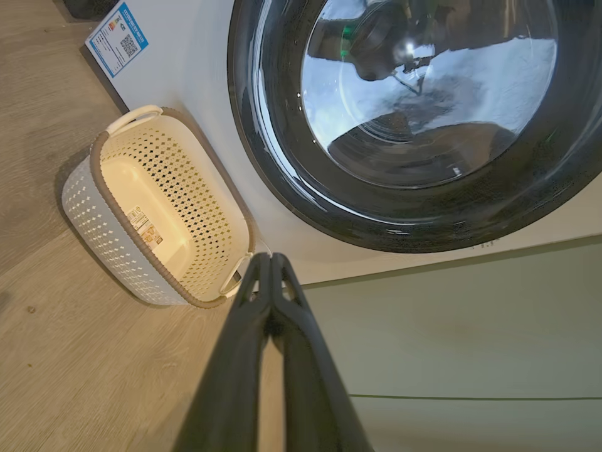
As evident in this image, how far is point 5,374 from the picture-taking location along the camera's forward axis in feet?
1.051

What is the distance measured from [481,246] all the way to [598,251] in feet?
0.476

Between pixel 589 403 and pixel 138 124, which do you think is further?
pixel 589 403

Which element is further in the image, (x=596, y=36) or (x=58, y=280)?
(x=58, y=280)

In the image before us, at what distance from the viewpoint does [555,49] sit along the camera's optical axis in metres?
0.343

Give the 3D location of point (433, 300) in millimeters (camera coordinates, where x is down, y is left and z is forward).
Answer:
(135, -239, 583)

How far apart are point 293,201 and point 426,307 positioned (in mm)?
325

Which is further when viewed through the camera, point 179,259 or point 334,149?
point 179,259

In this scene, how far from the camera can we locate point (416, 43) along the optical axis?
1.256 feet

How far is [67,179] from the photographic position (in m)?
0.397

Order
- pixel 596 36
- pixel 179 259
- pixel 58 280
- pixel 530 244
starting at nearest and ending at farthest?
pixel 596 36 < pixel 58 280 < pixel 530 244 < pixel 179 259

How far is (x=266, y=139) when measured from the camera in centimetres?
46.0

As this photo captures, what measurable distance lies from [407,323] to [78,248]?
60.3cm

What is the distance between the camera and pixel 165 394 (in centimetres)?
49.6

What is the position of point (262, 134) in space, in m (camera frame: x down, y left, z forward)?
(-0.137, 0.058, 0.457)

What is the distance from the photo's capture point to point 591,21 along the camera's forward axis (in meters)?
0.309

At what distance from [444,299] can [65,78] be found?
765mm

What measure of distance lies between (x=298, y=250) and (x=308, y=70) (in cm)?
32.0

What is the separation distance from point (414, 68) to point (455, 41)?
51 millimetres

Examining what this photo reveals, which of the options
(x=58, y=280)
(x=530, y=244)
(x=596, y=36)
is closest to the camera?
(x=596, y=36)

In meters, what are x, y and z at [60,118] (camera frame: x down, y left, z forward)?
(-0.173, 0.386, 0.450)

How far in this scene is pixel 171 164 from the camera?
54.4cm

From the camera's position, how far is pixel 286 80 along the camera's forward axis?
0.430 m
